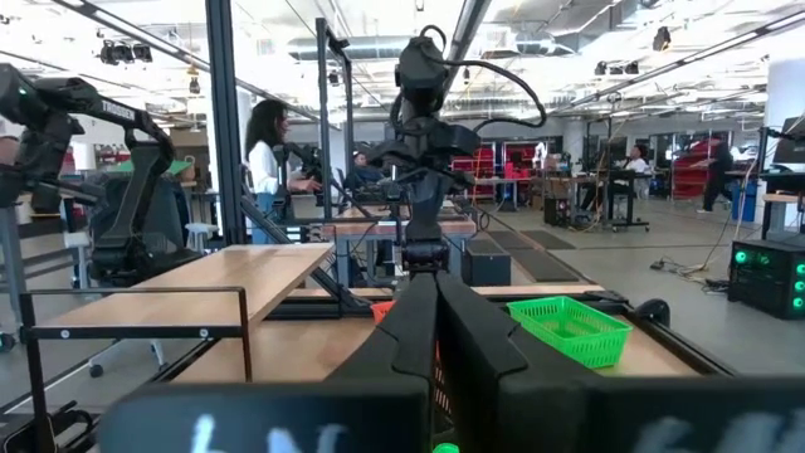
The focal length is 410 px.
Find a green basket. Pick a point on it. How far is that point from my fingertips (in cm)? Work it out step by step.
Where the fingertips would meet: pixel (440, 294), depth ≈ 10.9 cm
Green basket: pixel (546, 316), depth ≈ 67.4 cm
Forward = object depth − fingertip depth = 67.4 − 10.9 = 56.5 cm
Right of the fingertips ≈ 23.2 cm
Down from the fingertips ≈ 13.4 cm
Straight-line distance = √(forward² + right² + down²) = √(56.5² + 23.2² + 13.4²) = 62.5 cm
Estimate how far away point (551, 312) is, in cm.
67.7
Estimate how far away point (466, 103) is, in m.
5.273
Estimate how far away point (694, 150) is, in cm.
540.4
